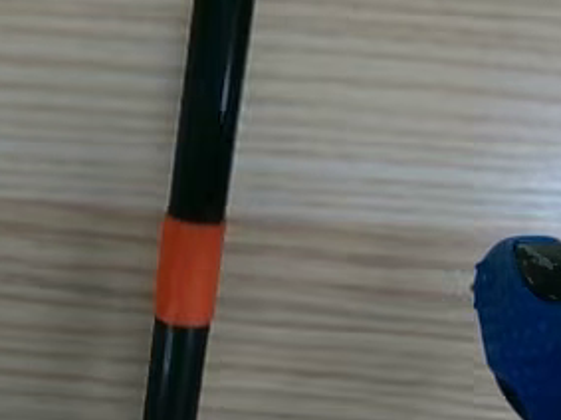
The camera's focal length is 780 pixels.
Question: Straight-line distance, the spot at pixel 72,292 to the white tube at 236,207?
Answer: I'd need a view that shows the white tube, and this one doesn't.

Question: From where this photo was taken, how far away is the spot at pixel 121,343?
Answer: about 19.1 centimetres

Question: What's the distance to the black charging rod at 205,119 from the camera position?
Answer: about 15.1 centimetres

